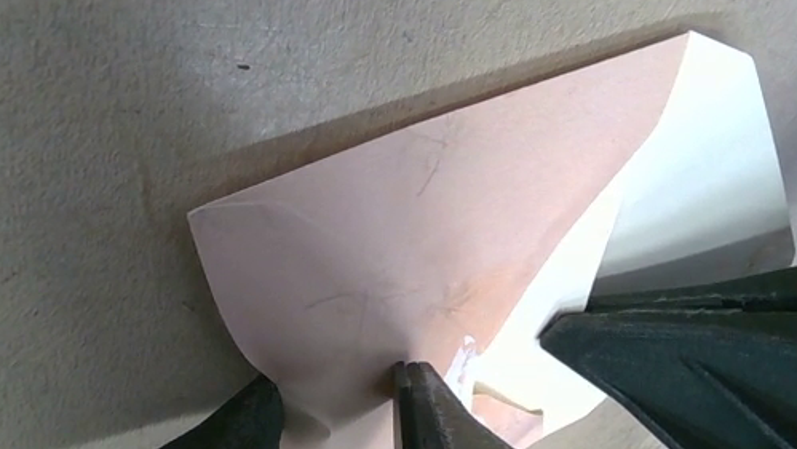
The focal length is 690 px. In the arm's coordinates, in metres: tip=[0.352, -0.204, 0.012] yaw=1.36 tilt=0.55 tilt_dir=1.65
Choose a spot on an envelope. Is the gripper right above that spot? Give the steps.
Envelope: pixel (411, 253)
Where the gripper would land: (332, 356)
Error right in the picture ≈ 0.020 m
Error up in the picture ≈ 0.023 m
Picture right, in the arm's axes = (cos(yaw), sin(yaw)) = (cos(1.36), sin(1.36)) = (0.209, 0.978)
Picture up, in the arm's axes = (-sin(yaw), cos(yaw)) = (-0.978, 0.209)
Move = error right × picture right + error up × picture up = 0.020 × (0.209, 0.978) + 0.023 × (-0.978, 0.209) = (-0.018, 0.024) m
Goal = tip + move = (0.352, -0.204) + (-0.018, 0.024) = (0.334, -0.180) m
Distance to move = √((-0.018)² + 0.024²) = 0.030 m
Lined up (within 0.02 m)? 0.030 ≥ 0.02, so no
